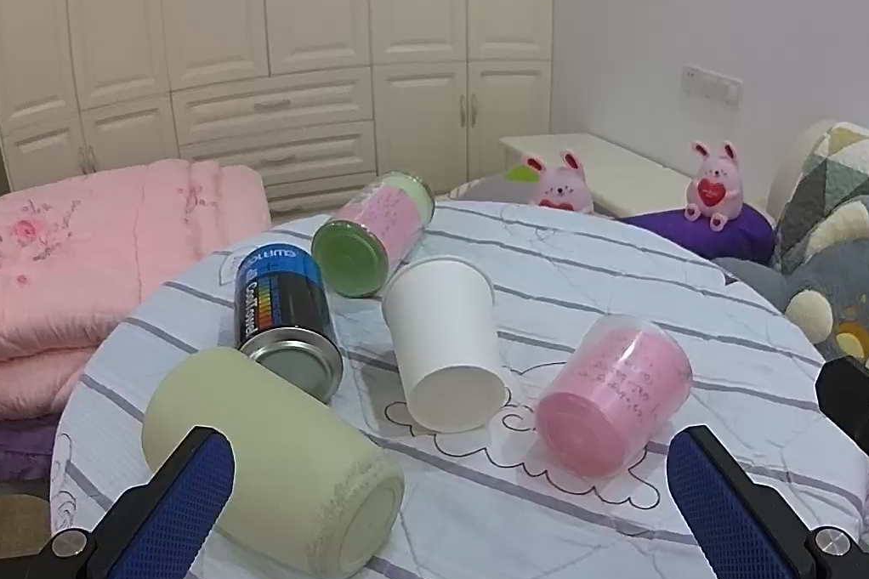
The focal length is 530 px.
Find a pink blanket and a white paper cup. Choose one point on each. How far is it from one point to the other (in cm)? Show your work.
Pink blanket: pixel (2, 305), depth ≈ 64.3 cm
White paper cup: pixel (437, 305), depth ≈ 28.9 cm
Difference in the image plane ≈ 73.8 cm
Depth difference = 64.3 - 28.9 = 35.4 cm
Total distance = √(difference in the image plane² + depth difference²) = √(73.8² + 35.4²) = 81.9 cm
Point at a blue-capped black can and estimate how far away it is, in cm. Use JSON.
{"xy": [286, 332], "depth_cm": 27.0}
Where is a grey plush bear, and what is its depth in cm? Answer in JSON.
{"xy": [862, 298], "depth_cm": 61.3}
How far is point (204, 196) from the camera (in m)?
1.219
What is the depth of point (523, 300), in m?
0.401
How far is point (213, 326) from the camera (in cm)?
37.0
